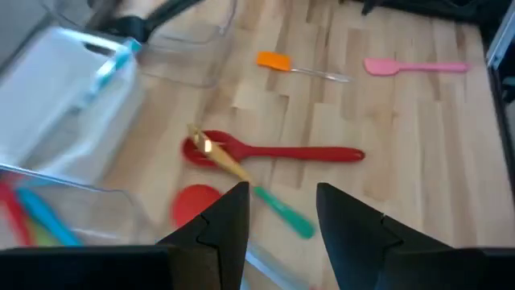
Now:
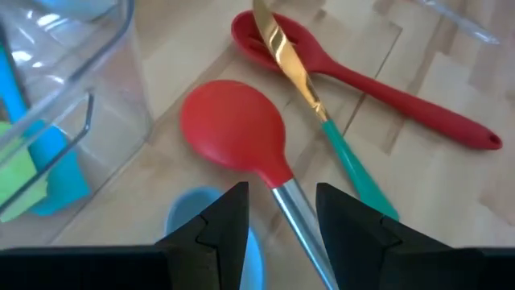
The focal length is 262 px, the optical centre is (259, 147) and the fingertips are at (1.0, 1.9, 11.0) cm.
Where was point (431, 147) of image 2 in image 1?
[325, 173]
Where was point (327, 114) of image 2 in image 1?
[254, 184]
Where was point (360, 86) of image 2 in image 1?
[269, 155]
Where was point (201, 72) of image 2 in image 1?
[172, 185]
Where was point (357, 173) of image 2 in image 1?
[283, 211]
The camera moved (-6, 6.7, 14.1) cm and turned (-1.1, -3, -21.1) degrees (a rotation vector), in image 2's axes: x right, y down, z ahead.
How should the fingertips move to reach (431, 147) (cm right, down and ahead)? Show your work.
In image 1: (325, 173)
Lens distortion: small
With the camera's turn undone = (325, 173) rotated by (1.1, 3, 21.1) degrees = (326, 193)
Disparity in x = 326 - 431 = -105 px
Pixels from centre = 326 - 259 = 67 px
Depth = (focal length * move right - pixels from centre * move ahead) / disparity = (262 * (-6) - 67 * 14.1) / (-105) = (-1572 - 944.7) / (-105) = -2516.7 / (-105) = 24.0 cm
Right of the camera ~ 16.0 cm
Down from the camera ~ 0.0 cm
Offset = (right, down, depth) - fingertips = (16.0, 0.0, 24.0) - (1.0, 1.9, 11.0) = (15.0, -1.9, 13.0) cm
Between the fingers? no
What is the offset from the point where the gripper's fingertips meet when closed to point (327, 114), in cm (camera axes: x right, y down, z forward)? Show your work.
In image 1: (254, 184)
Lens distortion: small
With the camera's turn undone = (254, 184) rotated by (1.1, 3, 21.1) degrees = (255, 177)
Disparity in x = 255 - 327 = -72 px
Pixels from centre = 255 - 259 = -4 px
Depth = (focal length * move right - pixels from centre * move ahead) / disparity = (262 * (-6) - (-4) * 14.1) / (-72) = (-1572 - (-56.4)) / (-72) = -1515.6 / (-72) = 21.0 cm
Right of the camera = (x - centre x) * depth / focal length = (327 - 259) * 21.0 / 262 = 5.5 cm
Down from the camera = (y - centre y) * depth / focal length = (114 - 147) * 21.0 / 262 = -2.6 cm
Offset = (right, down, depth) - fingertips = (5.5, -2.6, 21.0) - (1.0, 1.9, 11.0) = (4.5, -4.5, 10.0) cm
Between the fingers? no
